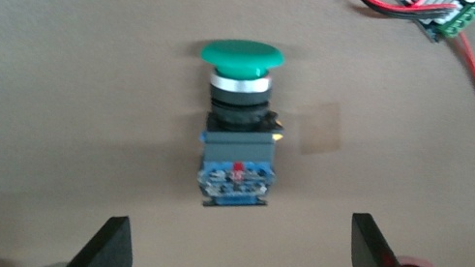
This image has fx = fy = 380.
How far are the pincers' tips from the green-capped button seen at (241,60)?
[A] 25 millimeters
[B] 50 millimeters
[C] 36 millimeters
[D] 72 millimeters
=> [D] 72 millimeters
